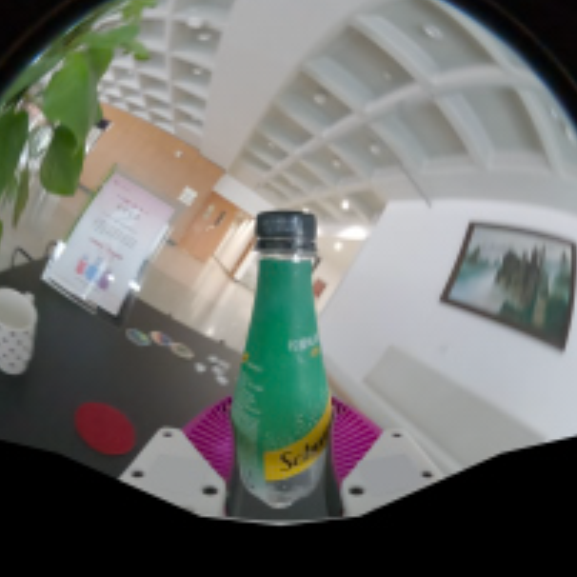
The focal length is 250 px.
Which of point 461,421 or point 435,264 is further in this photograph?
point 435,264

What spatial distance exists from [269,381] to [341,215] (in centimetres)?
641.9

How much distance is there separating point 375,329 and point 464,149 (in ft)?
8.41

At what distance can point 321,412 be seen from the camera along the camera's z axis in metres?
0.11

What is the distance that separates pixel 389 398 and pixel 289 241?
245.4 centimetres

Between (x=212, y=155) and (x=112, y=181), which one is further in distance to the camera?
(x=212, y=155)

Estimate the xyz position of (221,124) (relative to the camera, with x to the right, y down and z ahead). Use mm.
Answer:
(-1301, -3306, 4065)

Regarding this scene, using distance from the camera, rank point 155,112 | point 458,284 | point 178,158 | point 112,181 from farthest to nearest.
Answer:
point 178,158 > point 155,112 > point 458,284 > point 112,181

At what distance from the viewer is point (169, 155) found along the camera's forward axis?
5560mm

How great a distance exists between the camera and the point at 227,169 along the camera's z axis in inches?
248.23

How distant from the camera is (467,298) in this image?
2.02m

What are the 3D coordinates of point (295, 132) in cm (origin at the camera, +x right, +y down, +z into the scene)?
(15.2, -284.7, 392.2)

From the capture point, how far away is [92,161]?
4459 millimetres

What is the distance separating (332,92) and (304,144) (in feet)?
5.52

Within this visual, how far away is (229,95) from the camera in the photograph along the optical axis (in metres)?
3.01

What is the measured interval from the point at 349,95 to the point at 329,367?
9.779ft

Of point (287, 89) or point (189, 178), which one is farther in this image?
point (189, 178)

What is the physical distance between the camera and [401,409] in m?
1.91

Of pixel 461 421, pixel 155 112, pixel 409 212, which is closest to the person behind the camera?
pixel 461 421

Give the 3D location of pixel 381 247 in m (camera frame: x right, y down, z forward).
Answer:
(1.400, -0.634, 3.564)

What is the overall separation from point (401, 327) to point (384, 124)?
2.50 m

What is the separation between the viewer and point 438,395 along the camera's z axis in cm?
170.7

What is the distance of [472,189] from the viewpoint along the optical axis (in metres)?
2.26
